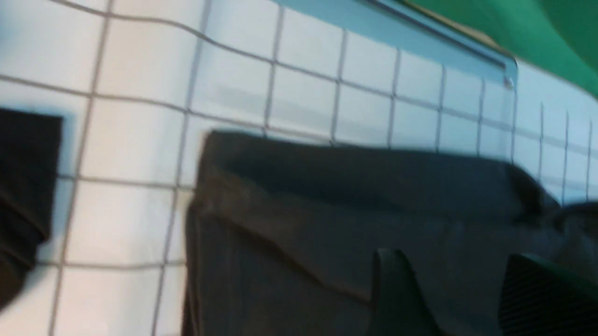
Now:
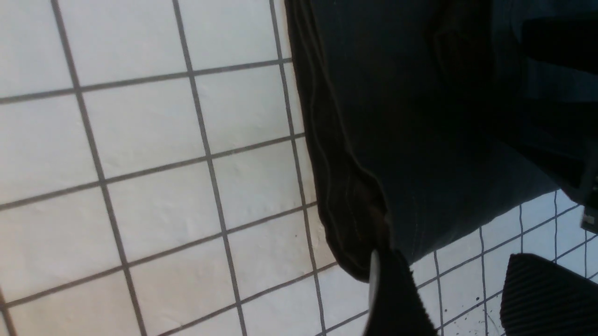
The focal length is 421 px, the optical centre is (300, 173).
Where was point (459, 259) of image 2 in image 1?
out of view
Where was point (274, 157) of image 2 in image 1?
out of view
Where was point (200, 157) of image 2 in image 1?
out of view
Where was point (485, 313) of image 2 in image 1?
out of view
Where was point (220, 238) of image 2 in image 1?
out of view
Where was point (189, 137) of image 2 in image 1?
out of view
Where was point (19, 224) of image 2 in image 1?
out of view
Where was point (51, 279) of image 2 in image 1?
out of view
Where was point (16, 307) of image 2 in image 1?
out of view
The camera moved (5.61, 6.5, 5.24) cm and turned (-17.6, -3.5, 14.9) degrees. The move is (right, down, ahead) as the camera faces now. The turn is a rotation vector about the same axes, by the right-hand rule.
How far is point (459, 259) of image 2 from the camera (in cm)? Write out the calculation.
Same point in image 1: out of view, so can't triangulate
Depth ≈ 30.2 cm
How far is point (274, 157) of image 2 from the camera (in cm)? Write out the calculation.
Same point in image 1: out of view, so can't triangulate
Depth ≈ 21.6 cm
